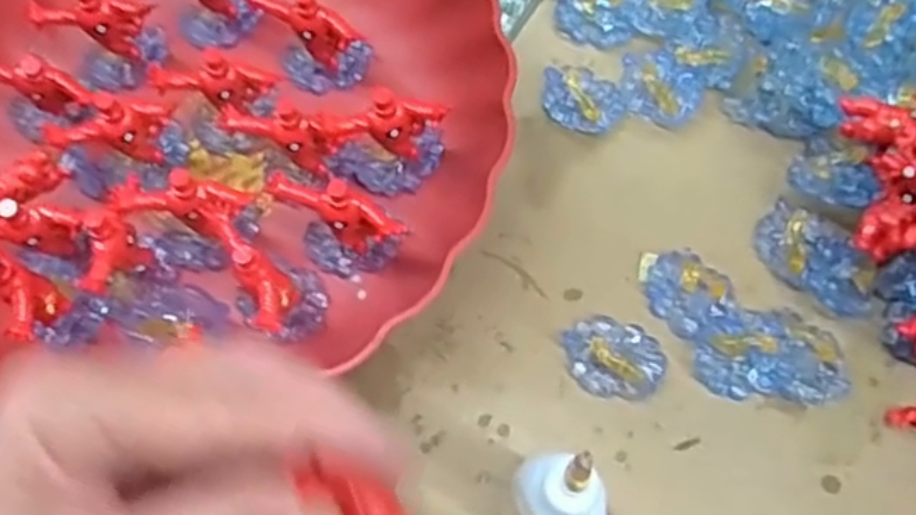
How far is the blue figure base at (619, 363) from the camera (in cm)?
32.7
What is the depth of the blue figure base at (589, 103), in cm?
37.5
